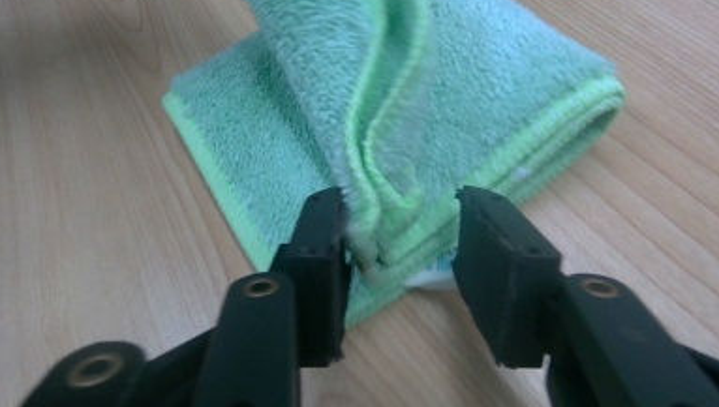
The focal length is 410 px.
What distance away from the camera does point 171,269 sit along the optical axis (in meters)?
0.15

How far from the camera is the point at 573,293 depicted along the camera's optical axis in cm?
6.4

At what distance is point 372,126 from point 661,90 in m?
0.11

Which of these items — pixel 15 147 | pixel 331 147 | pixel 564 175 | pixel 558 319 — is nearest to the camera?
pixel 558 319

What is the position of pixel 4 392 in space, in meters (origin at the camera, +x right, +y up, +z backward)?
(-0.119, -0.064, -0.140)

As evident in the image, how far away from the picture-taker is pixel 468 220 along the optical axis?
8.6 centimetres

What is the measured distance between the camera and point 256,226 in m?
0.12

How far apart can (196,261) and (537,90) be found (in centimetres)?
12.3

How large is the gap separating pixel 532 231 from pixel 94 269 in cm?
15.6

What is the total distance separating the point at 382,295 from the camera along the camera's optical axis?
108 mm

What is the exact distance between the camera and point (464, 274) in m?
0.09

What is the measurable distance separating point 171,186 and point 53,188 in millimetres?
60

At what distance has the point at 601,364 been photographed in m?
0.05

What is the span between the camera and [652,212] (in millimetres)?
119

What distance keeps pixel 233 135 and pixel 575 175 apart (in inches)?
4.46

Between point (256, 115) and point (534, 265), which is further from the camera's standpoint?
point (256, 115)

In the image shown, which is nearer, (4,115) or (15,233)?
(15,233)

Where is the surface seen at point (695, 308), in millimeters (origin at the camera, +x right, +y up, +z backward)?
(89, -28, -106)

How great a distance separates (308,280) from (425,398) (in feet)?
0.21

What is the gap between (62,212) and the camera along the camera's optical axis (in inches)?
6.77

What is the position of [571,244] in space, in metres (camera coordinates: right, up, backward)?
(0.063, -0.012, -0.120)

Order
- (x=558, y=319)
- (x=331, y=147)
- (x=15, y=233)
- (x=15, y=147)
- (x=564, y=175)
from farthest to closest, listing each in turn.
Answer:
1. (x=15, y=147)
2. (x=15, y=233)
3. (x=564, y=175)
4. (x=331, y=147)
5. (x=558, y=319)

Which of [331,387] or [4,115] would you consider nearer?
[331,387]
